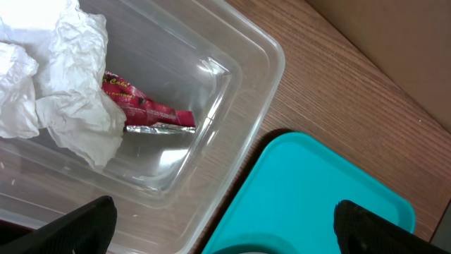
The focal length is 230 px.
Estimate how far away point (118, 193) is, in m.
0.25
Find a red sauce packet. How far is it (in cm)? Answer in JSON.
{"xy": [152, 118], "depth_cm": 21.9}
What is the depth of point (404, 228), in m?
0.38
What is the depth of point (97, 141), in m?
0.21
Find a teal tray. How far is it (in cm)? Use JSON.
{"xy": [277, 219], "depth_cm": 31.3}
